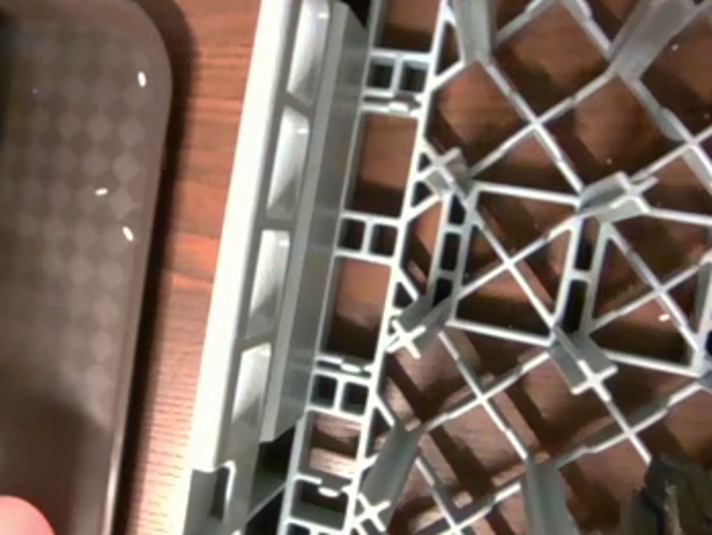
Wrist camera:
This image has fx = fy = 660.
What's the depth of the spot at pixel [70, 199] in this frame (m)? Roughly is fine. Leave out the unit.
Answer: 0.32
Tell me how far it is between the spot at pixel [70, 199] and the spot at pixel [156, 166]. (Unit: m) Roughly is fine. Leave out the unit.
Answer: 0.05
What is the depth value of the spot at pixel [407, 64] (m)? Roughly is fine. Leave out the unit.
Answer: 0.27
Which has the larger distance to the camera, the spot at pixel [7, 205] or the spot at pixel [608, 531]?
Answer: spot at pixel [7, 205]
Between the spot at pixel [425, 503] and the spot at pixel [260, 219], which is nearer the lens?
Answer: spot at pixel [260, 219]
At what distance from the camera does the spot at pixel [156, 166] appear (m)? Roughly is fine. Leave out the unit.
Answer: 0.31
